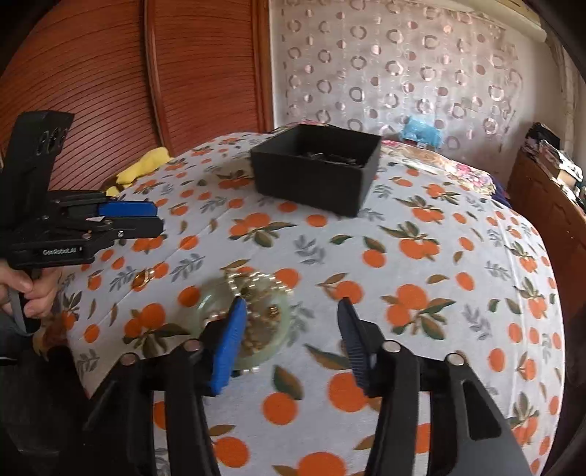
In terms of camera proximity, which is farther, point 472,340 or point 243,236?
point 243,236

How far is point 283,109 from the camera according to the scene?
6.801 feet

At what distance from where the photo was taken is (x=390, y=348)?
0.07m

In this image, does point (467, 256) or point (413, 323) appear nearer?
point (413, 323)

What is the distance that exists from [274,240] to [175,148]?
3.028 feet

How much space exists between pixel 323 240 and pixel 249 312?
0.310ft

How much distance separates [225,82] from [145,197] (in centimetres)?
101.1

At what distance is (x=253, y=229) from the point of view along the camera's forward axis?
0.22 metres

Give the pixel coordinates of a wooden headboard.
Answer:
(110,73)

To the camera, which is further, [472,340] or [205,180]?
[205,180]

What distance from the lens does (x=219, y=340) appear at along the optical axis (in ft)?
0.25

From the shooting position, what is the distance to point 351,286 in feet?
0.55

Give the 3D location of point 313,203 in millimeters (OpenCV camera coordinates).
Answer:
(23, -47, 237)

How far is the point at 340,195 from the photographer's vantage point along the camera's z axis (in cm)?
21.4

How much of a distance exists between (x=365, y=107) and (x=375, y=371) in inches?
86.12

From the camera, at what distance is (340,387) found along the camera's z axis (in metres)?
0.12

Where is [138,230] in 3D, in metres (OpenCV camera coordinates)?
(-0.121, -0.013, 0.148)

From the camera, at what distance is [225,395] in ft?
0.37
